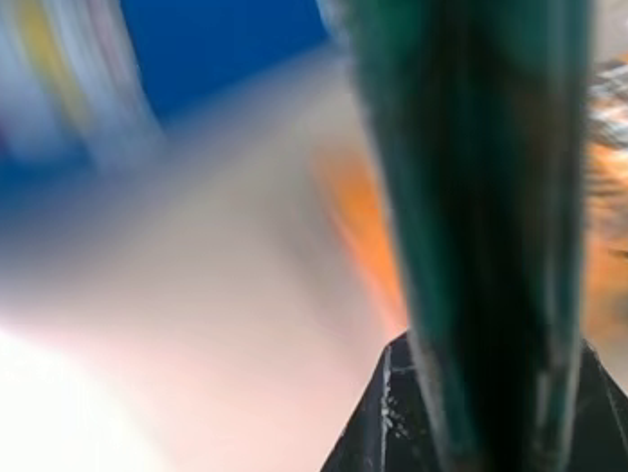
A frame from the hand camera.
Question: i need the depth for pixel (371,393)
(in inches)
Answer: about 2.9 inches

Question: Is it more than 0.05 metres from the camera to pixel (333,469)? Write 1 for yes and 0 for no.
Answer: 1

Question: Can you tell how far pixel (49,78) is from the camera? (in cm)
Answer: about 35.7 centimetres

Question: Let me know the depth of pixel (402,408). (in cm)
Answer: about 7.1 centimetres

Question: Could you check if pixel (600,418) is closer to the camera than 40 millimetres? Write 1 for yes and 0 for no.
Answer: 0

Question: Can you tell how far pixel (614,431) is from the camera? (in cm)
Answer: about 6.7 centimetres

